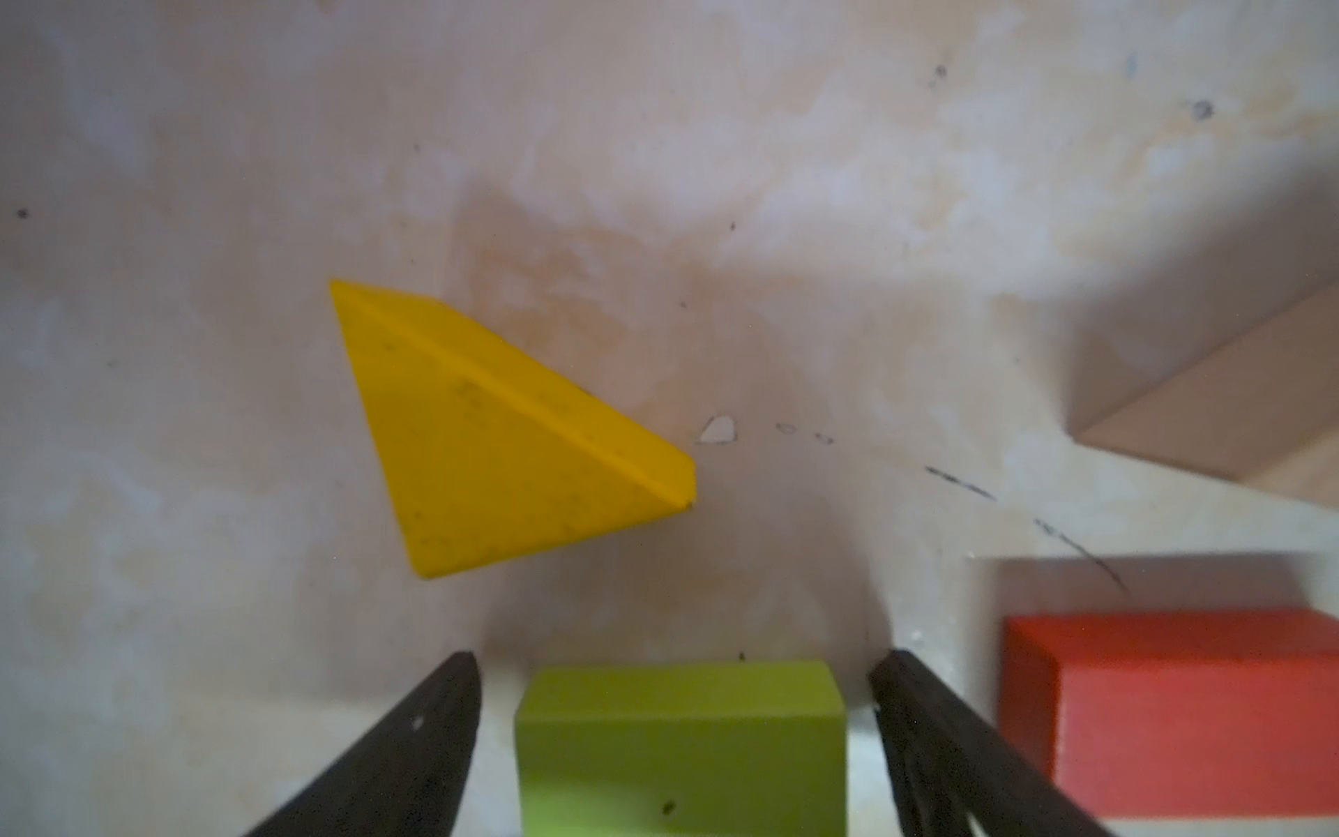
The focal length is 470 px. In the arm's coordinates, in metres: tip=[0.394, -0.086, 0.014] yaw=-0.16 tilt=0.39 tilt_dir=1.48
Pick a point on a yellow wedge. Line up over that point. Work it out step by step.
Yellow wedge: pixel (498, 434)
Spot straight below the gripper: (677, 679)
Offset right in the image ≈ -0.023 m
Offset up in the image ≈ 0.050 m
Image right, in the arm's axes = (cos(yaw), sin(yaw)) = (cos(-0.16), sin(-0.16)) = (0.987, -0.159)
Image up, in the arm's axes = (-sin(yaw), cos(yaw)) = (0.159, 0.987)
Move = offset right · image right + offset up · image up = -0.023 · (0.987, -0.159) + 0.050 · (0.159, 0.987) = (-0.015, 0.053) m
Goal = tip + move = (0.394, -0.086) + (-0.015, 0.053) = (0.379, -0.033) m
Length of the move = √((-0.015)² + 0.053²) = 0.055 m
Lined up before moving (within 0.02 m)? 0.055 ≥ 0.02, so no
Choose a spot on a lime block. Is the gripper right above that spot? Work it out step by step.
Lime block: pixel (682, 745)
Spot straight below the gripper: (677, 679)
Offset right in the image ≈ 0.002 m
Offset up in the image ≈ -0.005 m
Image right, in the arm's axes = (cos(yaw), sin(yaw)) = (cos(-0.16), sin(-0.16)) = (0.987, -0.159)
Image up, in the arm's axes = (-sin(yaw), cos(yaw)) = (0.159, 0.987)
Move = offset right · image right + offset up · image up = 0.002 · (0.987, -0.159) + (-0.005) · (0.159, 0.987) = (0.001, -0.005) m
Goal = tip + move = (0.394, -0.086) + (0.001, -0.005) = (0.395, -0.091) m
Length of the move = √(0.001² + (-0.005)²) = 0.005 m
Lined up (within 0.02 m)? 0.005 < 0.02, so yes
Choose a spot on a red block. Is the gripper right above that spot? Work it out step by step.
Red block: pixel (1174, 704)
Spot straight below the gripper: (677, 679)
Offset right in the image ≈ 0.085 m
Offset up in the image ≈ 0.005 m (measured parallel to the ground, though from here the point appears below the landing spot)
Image right, in the arm's axes = (cos(yaw), sin(yaw)) = (cos(-0.16), sin(-0.16)) = (0.987, -0.159)
Image up, in the arm's axes = (-sin(yaw), cos(yaw)) = (0.159, 0.987)
Move = offset right · image right + offset up · image up = 0.085 · (0.987, -0.159) + 0.005 · (0.159, 0.987) = (0.085, -0.009) m
Goal = tip + move = (0.394, -0.086) + (0.085, -0.009) = (0.479, -0.095) m
Length of the move = √(0.085² + (-0.009)²) = 0.085 m
Lined up (within 0.02 m)? 0.085 ≥ 0.02, so no
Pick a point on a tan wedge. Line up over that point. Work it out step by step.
Tan wedge: pixel (1218, 404)
Spot straight below the gripper: (677, 679)
Offset right in the image ≈ 0.086 m
Offset up in the image ≈ 0.052 m
Image right, in the arm's axes = (cos(yaw), sin(yaw)) = (cos(-0.16), sin(-0.16)) = (0.987, -0.159)
Image up, in the arm's axes = (-sin(yaw), cos(yaw)) = (0.159, 0.987)
Move = offset right · image right + offset up · image up = 0.086 · (0.987, -0.159) + 0.052 · (0.159, 0.987) = (0.093, 0.038) m
Goal = tip + move = (0.394, -0.086) + (0.093, 0.038) = (0.487, -0.048) m
Length of the move = √(0.093² + 0.038²) = 0.100 m
Lined up before moving (within 0.02 m)? 0.100 ≥ 0.02, so no
